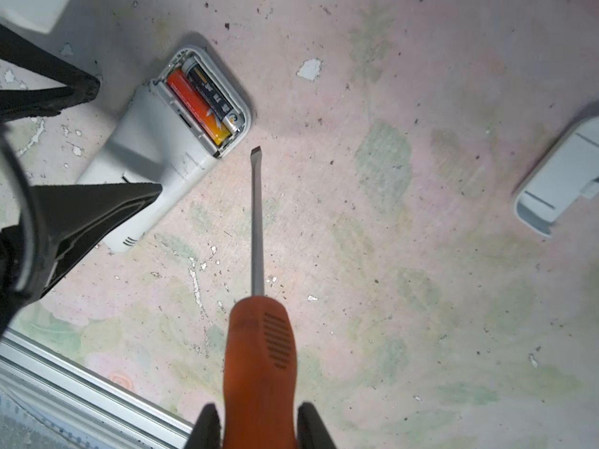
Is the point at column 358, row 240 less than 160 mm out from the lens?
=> No.
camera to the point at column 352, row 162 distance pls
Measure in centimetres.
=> About 19.4 cm.
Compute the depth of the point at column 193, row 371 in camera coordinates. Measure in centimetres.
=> About 26.8 cm.
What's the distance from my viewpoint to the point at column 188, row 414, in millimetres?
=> About 291 mm.
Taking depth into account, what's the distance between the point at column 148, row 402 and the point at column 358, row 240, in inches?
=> About 10.0 in.
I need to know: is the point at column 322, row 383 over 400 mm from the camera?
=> No.
